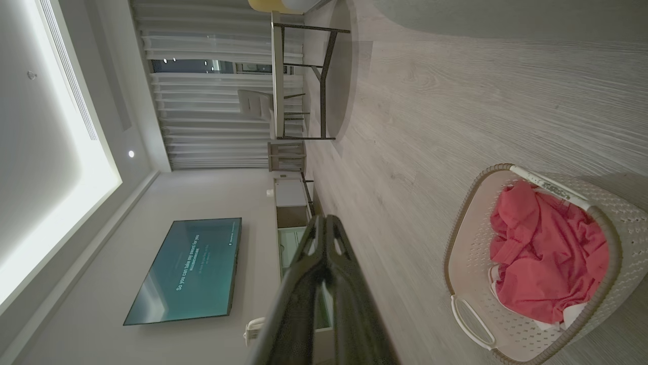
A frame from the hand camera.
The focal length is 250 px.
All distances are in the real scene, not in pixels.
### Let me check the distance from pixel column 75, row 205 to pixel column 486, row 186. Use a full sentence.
Pixel column 75, row 205 and pixel column 486, row 186 sit about 3.91 m from each other.

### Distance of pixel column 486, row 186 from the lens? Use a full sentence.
Looking through the camera, pixel column 486, row 186 is about 0.43 m away.

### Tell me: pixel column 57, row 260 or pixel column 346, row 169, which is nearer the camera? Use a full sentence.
Of pixel column 346, row 169 and pixel column 57, row 260, the one nearer the lens is pixel column 346, row 169.

